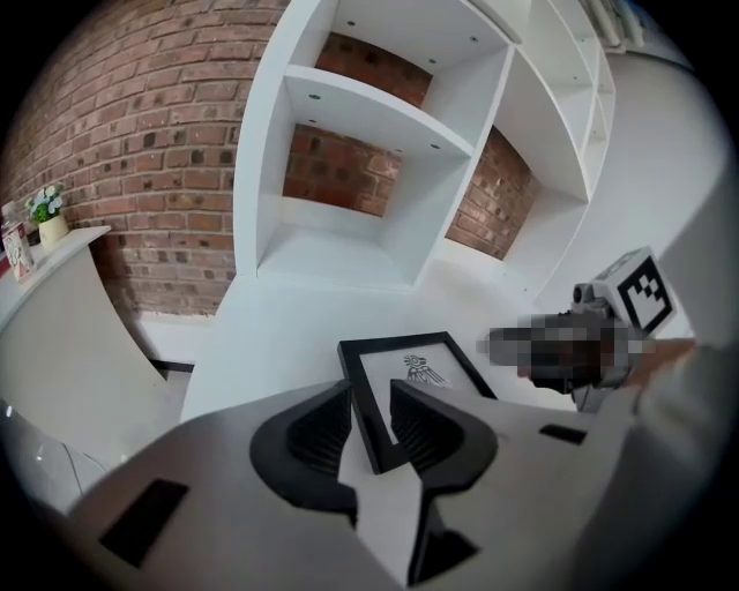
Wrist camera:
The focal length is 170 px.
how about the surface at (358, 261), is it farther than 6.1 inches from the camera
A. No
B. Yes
B

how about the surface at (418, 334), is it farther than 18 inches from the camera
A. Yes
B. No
B

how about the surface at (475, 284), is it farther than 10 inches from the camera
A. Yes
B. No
A

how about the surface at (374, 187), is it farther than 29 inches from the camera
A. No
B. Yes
A

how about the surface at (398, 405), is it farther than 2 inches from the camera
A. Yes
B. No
A

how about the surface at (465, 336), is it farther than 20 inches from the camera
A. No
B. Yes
A

